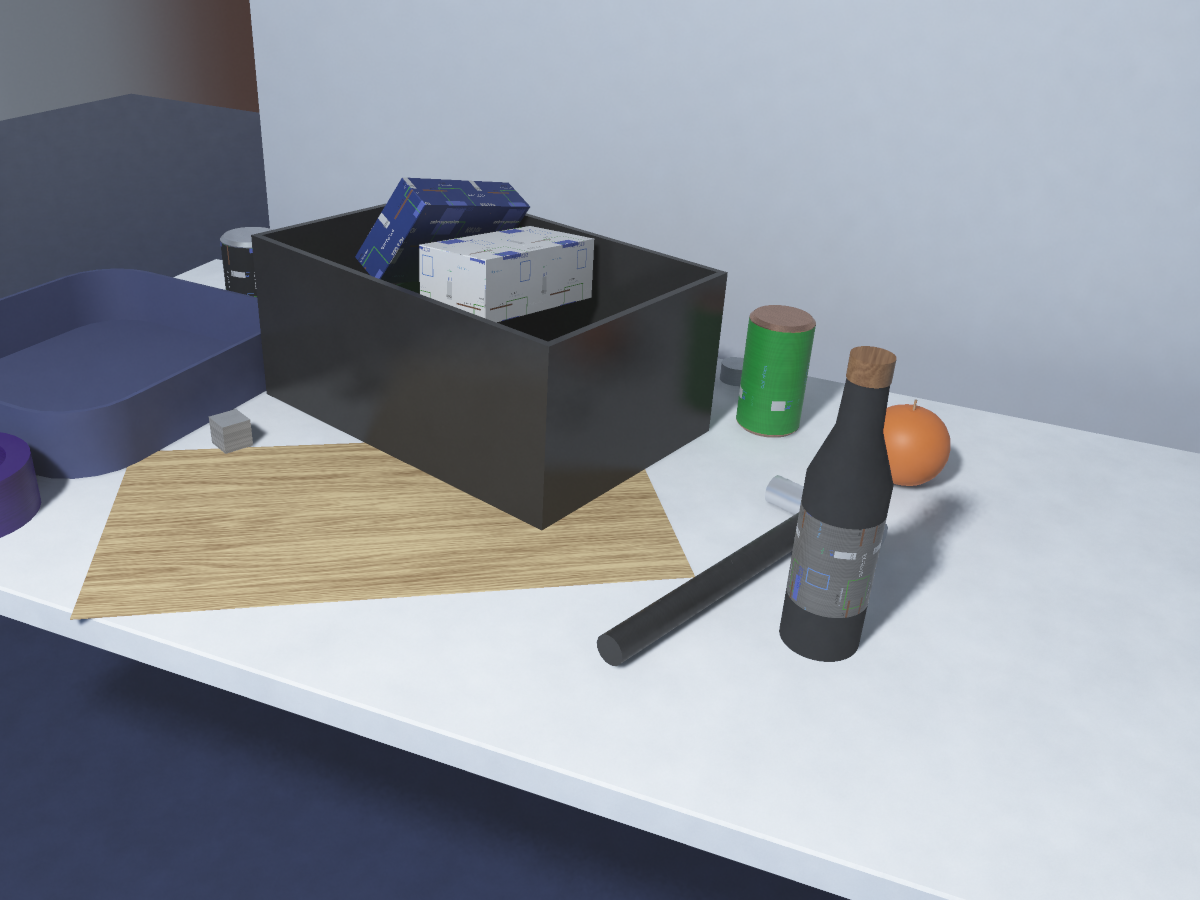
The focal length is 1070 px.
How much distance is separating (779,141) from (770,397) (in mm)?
376

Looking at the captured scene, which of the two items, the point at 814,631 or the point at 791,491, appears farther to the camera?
the point at 791,491

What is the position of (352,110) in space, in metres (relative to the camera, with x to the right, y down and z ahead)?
(-0.336, -0.462, 1.460)

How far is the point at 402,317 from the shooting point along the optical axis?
36.88 inches

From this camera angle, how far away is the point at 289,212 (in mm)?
1568

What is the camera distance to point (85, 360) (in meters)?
1.16

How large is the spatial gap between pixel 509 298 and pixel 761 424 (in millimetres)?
287

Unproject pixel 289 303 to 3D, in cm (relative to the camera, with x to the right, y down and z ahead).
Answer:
(-30.0, -14.1, 103.6)

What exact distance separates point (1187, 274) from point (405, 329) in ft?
2.81

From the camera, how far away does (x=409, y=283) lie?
1.11 m

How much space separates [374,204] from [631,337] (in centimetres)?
72.3

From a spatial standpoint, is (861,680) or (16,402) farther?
(16,402)

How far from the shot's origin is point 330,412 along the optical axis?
105.6 cm

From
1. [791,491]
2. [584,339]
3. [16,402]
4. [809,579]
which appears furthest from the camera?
[16,402]

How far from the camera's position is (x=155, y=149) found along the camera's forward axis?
530.4 centimetres

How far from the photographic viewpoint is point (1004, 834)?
65.1cm

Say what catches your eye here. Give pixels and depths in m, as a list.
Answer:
- cube (231, 431): 0.997 m
- bin (116, 357): 1.168 m

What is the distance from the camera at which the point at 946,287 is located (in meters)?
1.28
